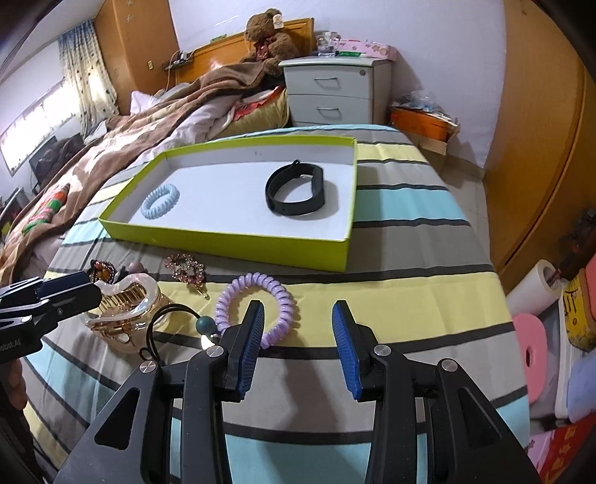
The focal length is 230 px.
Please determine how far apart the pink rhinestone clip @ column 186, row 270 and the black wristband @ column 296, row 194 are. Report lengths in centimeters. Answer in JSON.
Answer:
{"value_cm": 12.0}
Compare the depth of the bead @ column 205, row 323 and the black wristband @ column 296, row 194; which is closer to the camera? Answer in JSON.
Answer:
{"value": "bead"}
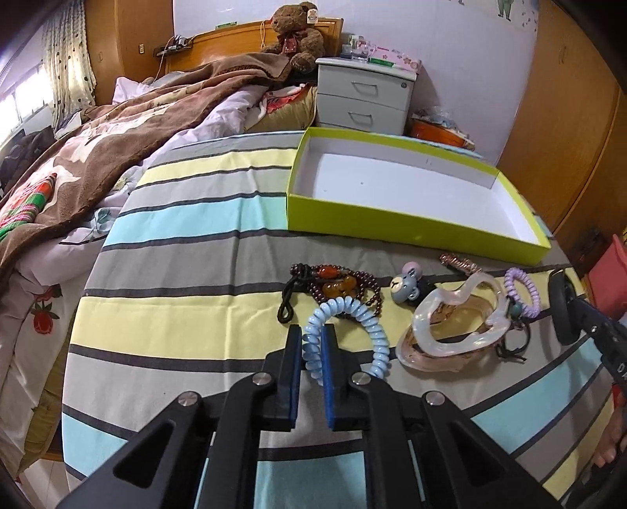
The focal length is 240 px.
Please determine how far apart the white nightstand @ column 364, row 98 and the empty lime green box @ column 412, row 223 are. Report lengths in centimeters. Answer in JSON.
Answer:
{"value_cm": 89.8}
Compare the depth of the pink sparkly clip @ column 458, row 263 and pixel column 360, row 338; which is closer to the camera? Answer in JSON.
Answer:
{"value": "pixel column 360, row 338"}
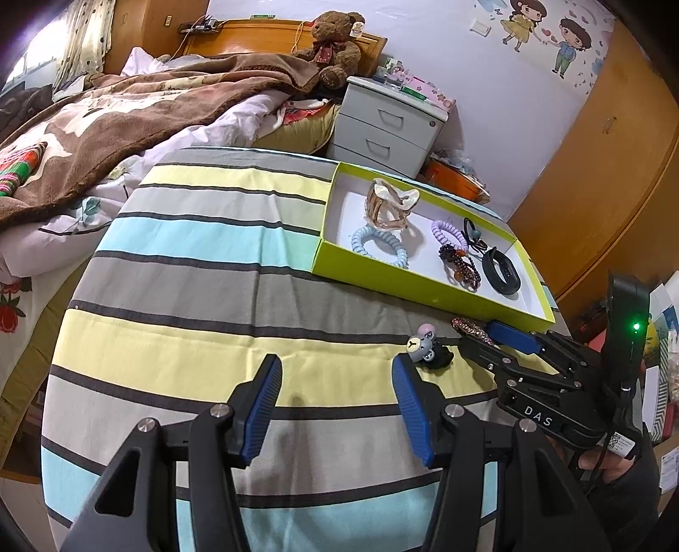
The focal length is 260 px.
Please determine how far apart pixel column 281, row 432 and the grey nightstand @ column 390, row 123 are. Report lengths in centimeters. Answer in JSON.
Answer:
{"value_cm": 101.8}
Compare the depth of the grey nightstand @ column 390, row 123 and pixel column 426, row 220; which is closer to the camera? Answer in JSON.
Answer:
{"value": "pixel column 426, row 220"}
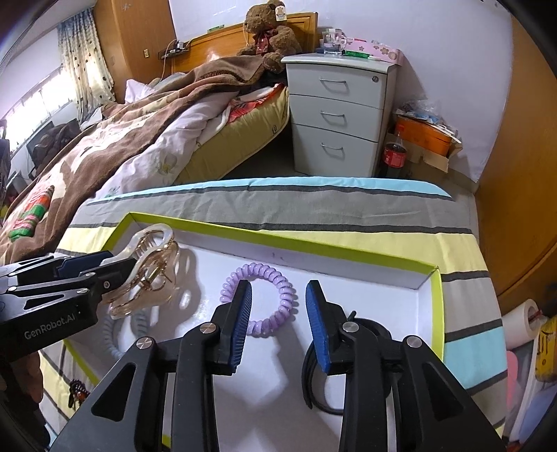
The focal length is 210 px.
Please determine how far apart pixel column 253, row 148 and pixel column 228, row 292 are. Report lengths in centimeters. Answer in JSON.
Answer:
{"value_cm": 72.3}
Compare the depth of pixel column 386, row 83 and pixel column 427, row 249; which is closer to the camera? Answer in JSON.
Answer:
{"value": "pixel column 427, row 249"}
